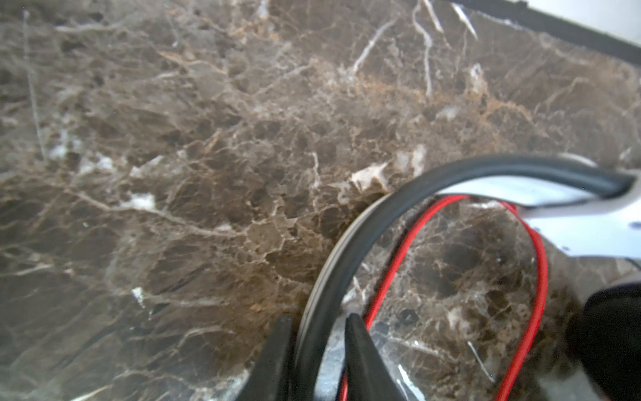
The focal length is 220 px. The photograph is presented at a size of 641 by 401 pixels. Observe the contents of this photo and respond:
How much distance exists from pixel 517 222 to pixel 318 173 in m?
0.12

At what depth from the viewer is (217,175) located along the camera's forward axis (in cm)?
9.4

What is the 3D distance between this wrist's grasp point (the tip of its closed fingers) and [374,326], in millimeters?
31

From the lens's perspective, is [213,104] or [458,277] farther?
[458,277]

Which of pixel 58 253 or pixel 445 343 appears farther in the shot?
pixel 445 343

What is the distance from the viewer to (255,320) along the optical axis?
0.314 ft

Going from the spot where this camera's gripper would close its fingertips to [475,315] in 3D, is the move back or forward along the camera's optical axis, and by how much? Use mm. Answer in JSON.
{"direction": "forward", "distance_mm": 25}

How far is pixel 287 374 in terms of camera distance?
7.4cm

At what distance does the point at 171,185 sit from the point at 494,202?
0.16 metres

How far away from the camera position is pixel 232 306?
9.4 centimetres

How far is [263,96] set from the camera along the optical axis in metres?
0.10

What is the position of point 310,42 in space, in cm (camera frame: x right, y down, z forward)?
(-0.4, -6.9, 10.4)

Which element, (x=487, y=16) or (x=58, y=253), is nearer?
(x=58, y=253)

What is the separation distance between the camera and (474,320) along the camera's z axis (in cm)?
11.9

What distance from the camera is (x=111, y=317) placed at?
85 mm

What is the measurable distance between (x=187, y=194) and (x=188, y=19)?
0.07 m

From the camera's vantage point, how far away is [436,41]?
0.12 metres

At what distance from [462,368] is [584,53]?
7.69 inches

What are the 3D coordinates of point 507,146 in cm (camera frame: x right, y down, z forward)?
(10.7, -2.8, 12.7)

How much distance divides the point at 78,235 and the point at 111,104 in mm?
48

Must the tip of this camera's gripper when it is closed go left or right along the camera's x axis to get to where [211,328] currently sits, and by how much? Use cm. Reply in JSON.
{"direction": "left", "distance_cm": 4.3}

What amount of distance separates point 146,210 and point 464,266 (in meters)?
0.15

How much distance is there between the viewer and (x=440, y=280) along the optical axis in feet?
0.38

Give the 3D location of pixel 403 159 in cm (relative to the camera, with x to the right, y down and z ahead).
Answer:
(4.3, -1.9, 11.3)

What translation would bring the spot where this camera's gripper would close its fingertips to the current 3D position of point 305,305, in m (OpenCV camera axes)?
(-0.005, -0.007, 0.006)
